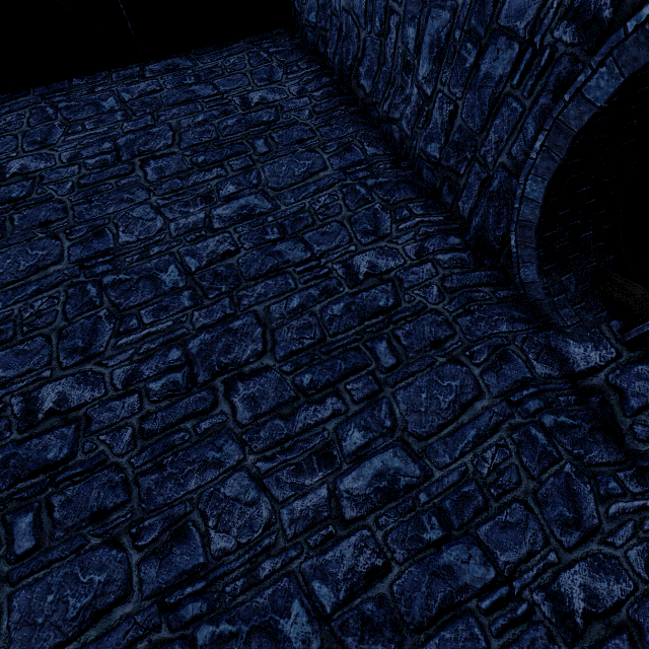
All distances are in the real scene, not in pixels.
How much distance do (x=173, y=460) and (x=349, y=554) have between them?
1.72 metres

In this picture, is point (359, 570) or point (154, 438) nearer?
point (359, 570)

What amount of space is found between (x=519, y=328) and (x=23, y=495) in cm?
499

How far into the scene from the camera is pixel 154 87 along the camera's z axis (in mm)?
5215

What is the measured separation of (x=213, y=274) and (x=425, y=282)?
2469mm

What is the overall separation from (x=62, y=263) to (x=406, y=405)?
4.19 meters

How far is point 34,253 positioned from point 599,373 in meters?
6.28

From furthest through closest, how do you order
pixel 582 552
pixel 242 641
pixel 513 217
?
pixel 513 217 → pixel 582 552 → pixel 242 641

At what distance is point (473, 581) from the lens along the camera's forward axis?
261 cm

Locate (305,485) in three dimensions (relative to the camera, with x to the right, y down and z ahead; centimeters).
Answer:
(-17, 142, 288)

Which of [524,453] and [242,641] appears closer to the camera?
[242,641]

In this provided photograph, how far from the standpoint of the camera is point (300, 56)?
561 centimetres

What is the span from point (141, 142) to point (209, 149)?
100 cm

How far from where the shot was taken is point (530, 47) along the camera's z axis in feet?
8.61

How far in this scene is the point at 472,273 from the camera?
3.83 m

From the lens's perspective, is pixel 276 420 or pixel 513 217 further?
pixel 513 217

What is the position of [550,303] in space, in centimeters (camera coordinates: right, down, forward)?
(234, -22, 337)

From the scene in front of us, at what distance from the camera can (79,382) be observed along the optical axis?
3.21m

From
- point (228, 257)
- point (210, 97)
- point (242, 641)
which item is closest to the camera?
point (242, 641)

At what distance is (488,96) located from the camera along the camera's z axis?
3.16 meters

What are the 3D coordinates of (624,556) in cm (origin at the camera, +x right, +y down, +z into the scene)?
(250, 193, 271)

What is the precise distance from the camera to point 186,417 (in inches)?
122

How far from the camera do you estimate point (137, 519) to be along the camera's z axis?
2.74m
